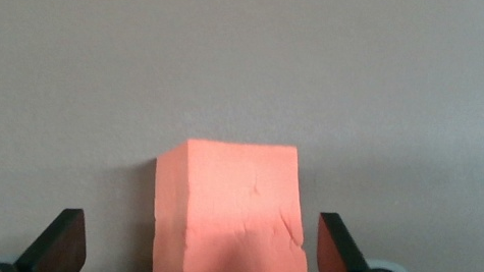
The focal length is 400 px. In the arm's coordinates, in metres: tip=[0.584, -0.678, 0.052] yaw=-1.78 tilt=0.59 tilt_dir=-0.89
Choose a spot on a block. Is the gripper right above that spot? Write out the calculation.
Block: at (227, 209)
Spot straight below the gripper: (202, 236)
Gap right in the picture ≈ 0.009 m
Gap up in the picture ≈ 0.011 m
Picture right, in the arm's axes = (cos(yaw), sin(yaw)) = (cos(-1.78), sin(-1.78)) = (-0.208, -0.978)
Picture up, in the arm's axes = (-sin(yaw), cos(yaw)) = (0.978, -0.208)
Move = gap right · picture right + gap up · picture up = 0.009 · (-0.208, -0.978) + 0.011 · (0.978, -0.208) = (0.009, -0.011) m
Target = tip + move = (0.584, -0.678) + (0.009, -0.011) = (0.593, -0.689) m
Length of the move = √(0.009² + (-0.011)²) = 0.014 m
Lined up (within 0.02 m)? 0.014 < 0.02, so yes
